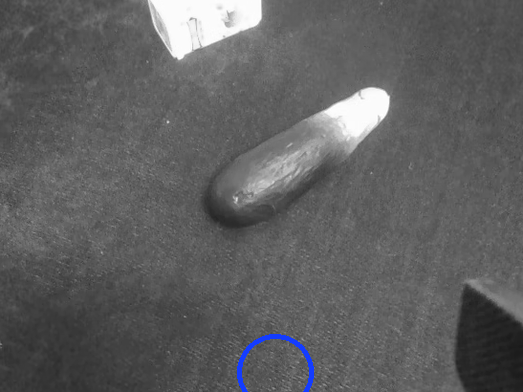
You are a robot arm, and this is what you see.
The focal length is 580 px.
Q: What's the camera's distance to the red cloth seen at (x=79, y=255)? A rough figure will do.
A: 0.38 m
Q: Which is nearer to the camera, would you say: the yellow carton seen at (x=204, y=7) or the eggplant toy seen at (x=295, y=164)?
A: the eggplant toy
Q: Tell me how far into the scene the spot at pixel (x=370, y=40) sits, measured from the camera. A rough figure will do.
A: 0.47 m
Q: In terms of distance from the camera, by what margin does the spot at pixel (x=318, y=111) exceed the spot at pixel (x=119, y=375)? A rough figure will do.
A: 0.09 m
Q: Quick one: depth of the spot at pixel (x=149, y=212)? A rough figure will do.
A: 0.40 m
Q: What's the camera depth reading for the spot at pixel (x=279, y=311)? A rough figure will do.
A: 0.36 m
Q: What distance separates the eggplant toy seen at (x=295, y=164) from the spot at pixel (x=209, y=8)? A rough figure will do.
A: 0.15 m
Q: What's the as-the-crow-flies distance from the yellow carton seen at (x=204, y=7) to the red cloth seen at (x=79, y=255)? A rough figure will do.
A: 0.20 m
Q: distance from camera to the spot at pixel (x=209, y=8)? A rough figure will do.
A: 0.44 m
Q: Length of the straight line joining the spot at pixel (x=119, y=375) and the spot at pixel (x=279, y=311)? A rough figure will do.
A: 0.10 m
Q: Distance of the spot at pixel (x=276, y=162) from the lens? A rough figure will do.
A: 0.37 m
